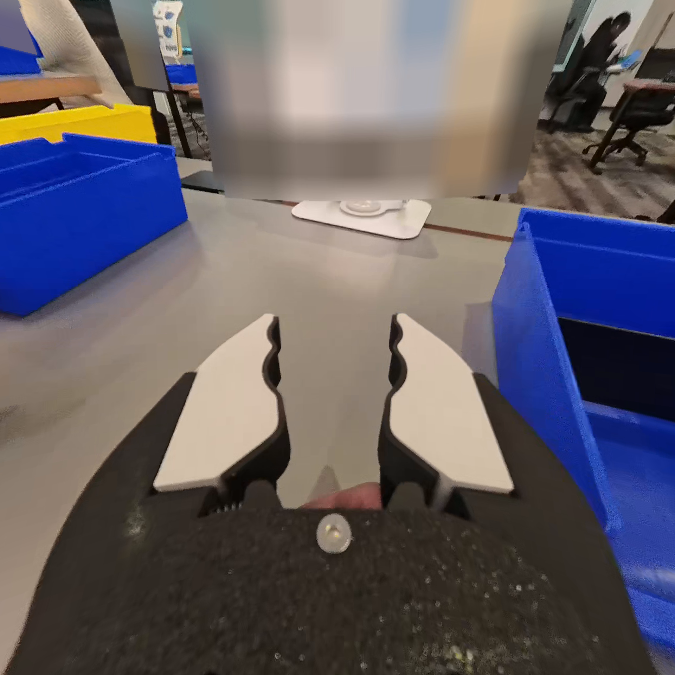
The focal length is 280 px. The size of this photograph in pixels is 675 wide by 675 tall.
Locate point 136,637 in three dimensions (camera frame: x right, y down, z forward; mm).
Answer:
(-27, 41, 39)

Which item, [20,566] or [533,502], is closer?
[533,502]

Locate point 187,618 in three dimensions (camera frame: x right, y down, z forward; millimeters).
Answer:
(-21, 40, 40)

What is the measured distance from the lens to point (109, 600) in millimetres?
42

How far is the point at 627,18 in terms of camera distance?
11.878 feet

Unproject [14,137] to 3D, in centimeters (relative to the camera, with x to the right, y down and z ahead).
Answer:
(-58.9, -36.5, 51.6)

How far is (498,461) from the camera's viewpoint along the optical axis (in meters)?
0.065

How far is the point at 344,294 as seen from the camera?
0.341 meters

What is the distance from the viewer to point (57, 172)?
0.444 m

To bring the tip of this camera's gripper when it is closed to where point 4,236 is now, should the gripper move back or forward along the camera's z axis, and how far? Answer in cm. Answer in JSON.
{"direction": "forward", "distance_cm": 11.8}

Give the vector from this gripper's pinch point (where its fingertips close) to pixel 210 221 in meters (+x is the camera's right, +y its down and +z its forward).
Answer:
(-0.211, -0.184, 0.329)

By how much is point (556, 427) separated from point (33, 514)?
0.302 meters

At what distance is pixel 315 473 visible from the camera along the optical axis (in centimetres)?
19.7

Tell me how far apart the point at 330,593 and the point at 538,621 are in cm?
3.0

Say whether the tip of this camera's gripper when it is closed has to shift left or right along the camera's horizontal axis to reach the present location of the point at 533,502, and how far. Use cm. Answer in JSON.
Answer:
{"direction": "right", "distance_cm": 4.0}

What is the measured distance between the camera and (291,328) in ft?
0.979

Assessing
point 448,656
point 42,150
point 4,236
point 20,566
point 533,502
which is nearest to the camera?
point 448,656

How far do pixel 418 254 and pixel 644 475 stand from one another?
0.319 meters

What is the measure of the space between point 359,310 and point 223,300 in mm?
158

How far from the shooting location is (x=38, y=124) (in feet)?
1.775

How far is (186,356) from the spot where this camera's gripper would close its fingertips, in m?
0.192

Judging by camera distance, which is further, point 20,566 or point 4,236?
point 4,236

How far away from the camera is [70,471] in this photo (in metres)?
0.194

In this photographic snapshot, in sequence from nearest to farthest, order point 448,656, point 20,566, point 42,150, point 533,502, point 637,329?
point 448,656, point 533,502, point 20,566, point 637,329, point 42,150

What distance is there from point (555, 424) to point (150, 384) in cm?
28.8

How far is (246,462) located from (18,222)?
373mm

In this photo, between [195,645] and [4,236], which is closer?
[195,645]
